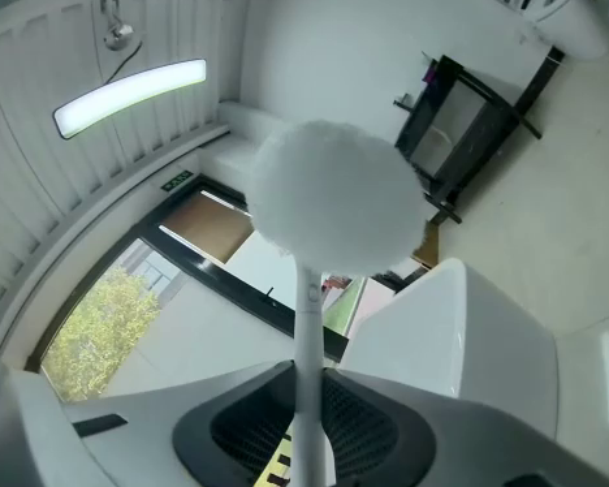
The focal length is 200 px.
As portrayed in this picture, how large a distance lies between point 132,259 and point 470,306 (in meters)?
2.241

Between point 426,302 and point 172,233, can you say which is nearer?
point 426,302

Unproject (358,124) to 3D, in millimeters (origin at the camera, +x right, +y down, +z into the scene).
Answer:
(518, -1191, 1799)

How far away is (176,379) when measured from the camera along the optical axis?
1044 millimetres

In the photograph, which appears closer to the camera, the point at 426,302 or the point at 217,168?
the point at 426,302

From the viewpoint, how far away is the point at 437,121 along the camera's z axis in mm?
1410

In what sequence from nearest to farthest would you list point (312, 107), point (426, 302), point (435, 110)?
point (426, 302), point (435, 110), point (312, 107)

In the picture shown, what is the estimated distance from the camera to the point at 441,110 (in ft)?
4.369

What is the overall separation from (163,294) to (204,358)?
2.048 feet

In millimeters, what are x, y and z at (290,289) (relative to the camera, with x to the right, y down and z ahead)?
(-115, 379, 1591)

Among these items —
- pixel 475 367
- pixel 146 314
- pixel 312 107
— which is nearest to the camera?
pixel 475 367

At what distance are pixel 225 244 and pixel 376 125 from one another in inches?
70.97

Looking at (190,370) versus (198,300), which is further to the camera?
(198,300)

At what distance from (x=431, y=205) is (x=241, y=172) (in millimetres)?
1930

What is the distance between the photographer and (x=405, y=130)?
1.252 meters

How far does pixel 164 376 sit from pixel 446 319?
5.445ft

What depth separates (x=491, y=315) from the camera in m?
0.344

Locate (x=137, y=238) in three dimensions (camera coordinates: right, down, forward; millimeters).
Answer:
(-1585, -85, 1577)

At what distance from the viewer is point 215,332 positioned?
1.301m

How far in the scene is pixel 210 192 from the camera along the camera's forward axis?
2091 millimetres

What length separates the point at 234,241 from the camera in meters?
1.769

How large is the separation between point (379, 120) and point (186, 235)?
2.093 metres

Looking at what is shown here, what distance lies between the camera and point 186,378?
42.05 inches
